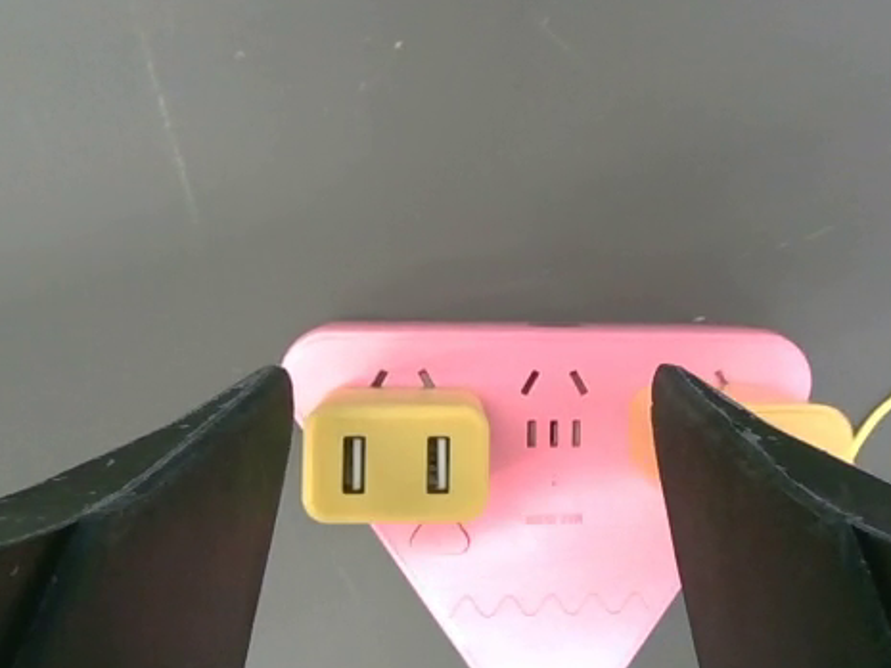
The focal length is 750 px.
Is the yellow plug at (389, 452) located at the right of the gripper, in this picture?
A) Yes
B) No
B

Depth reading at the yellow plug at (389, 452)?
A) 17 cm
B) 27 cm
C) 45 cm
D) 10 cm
A

